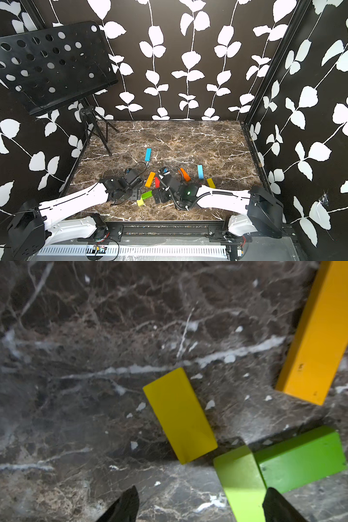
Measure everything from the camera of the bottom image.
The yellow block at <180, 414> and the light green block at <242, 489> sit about 70mm from each other.
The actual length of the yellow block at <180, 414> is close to 60mm.
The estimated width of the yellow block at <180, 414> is 31mm.
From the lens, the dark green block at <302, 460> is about 118mm away.
